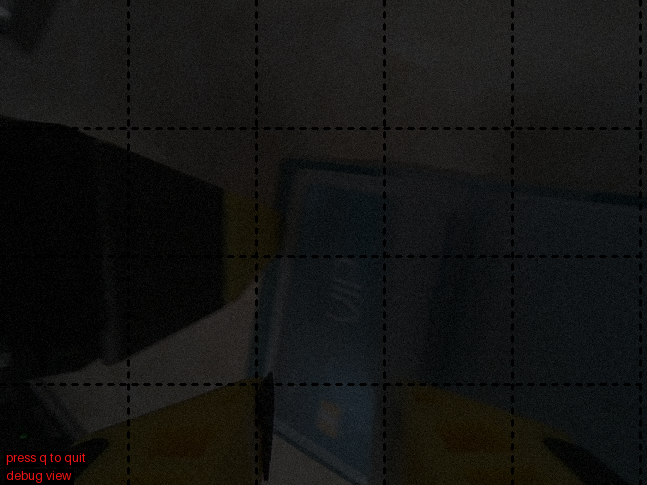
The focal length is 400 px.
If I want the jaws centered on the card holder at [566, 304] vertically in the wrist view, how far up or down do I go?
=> 0.8 in up
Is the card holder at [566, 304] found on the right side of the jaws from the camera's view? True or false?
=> True
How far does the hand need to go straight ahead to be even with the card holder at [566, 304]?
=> 0.3 in
